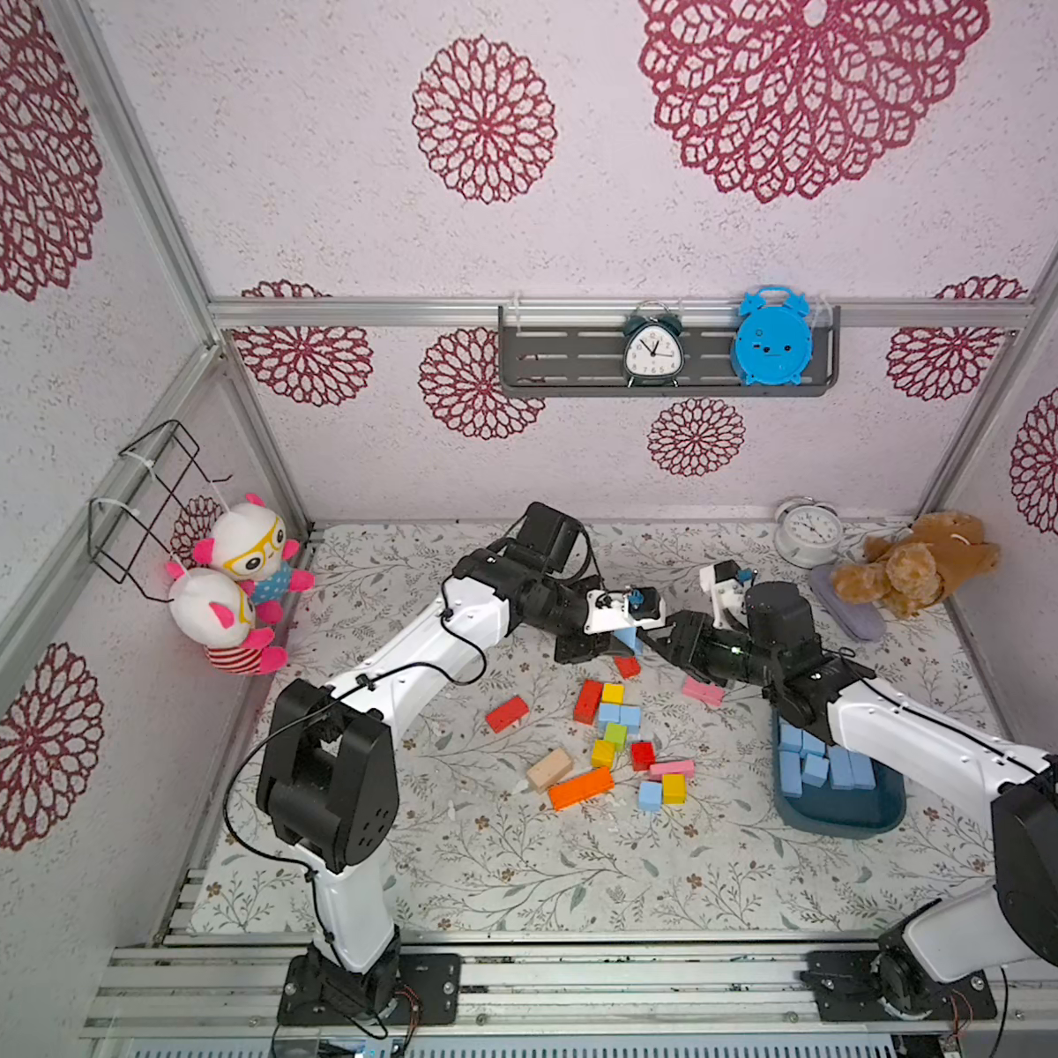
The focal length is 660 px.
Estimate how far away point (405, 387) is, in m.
1.059
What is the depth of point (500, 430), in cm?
113.0
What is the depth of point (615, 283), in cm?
93.5
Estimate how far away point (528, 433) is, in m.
1.139
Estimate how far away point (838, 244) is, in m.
0.892
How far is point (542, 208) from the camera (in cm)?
85.6
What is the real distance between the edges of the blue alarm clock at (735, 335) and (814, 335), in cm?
10.8
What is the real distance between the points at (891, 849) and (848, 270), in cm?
79.2
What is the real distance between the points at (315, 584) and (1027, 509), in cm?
117.0
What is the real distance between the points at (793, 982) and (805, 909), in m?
0.083
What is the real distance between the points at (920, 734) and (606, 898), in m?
0.461
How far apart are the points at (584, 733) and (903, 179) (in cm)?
84.9
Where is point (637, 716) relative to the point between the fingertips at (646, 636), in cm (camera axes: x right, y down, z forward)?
-0.3, 12.5, 10.7
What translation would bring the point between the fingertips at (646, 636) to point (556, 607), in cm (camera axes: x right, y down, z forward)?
-11.2, -4.1, -11.8
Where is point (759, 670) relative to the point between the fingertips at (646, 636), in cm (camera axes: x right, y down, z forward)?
11.1, 2.8, -12.9
